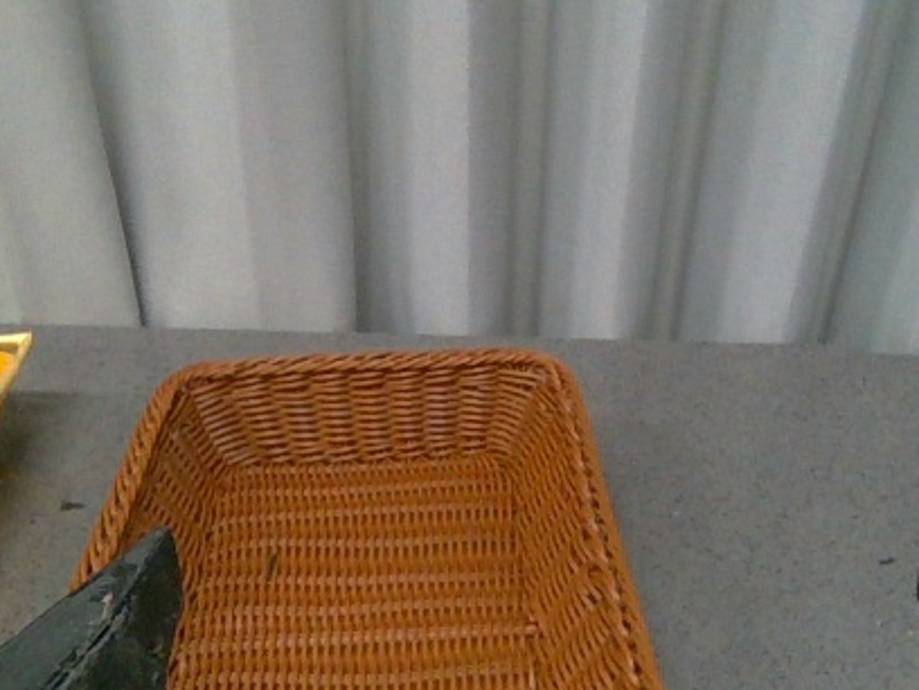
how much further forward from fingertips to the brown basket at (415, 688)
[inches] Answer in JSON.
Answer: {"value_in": 7.9}
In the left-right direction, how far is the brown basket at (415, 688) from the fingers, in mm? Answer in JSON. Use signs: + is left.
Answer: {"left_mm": 28}
